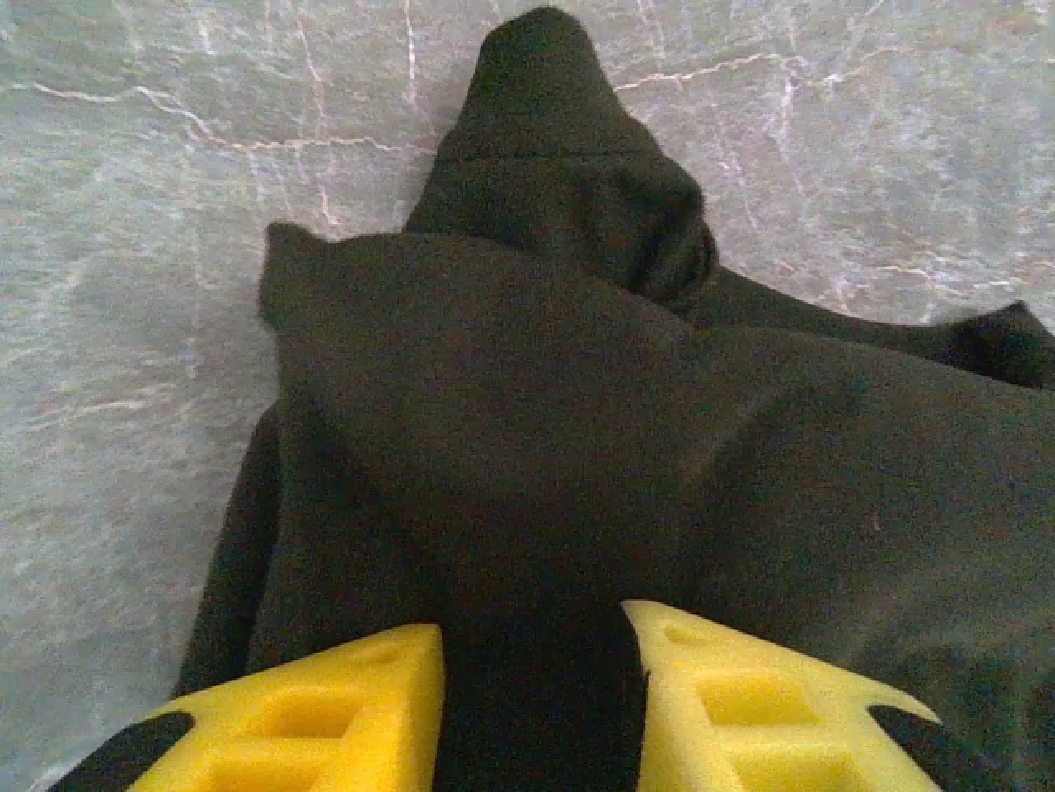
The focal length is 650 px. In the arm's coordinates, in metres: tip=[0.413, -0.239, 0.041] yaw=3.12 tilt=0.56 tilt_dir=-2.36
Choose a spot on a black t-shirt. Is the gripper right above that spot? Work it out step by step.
Black t-shirt: at (528, 413)
Going straight down, the gripper lands at: (527, 637)
Offset right in the picture ≈ 0.000 m
Offset up in the picture ≈ 0.033 m
Picture right, in the arm's axes = (cos(yaw), sin(yaw)) = (cos(3.12), sin(3.12)) = (-1.000, 0.022)
Picture up, in the arm's axes = (-sin(yaw), cos(yaw)) = (-0.022, -1.000)
Move = offset right × picture right + offset up × picture up = 0.000 × (-1.000, 0.022) + 0.033 × (-0.022, -1.000) = (-0.001, -0.033) m
New position = tip + move = (0.413, -0.239) + (-0.001, -0.033) = (0.412, -0.272) m
Distance to move = √((-0.001)² + (-0.033)²) = 0.033 m
Lined up (within 0.02 m)? 0.033 ≥ 0.02, so no
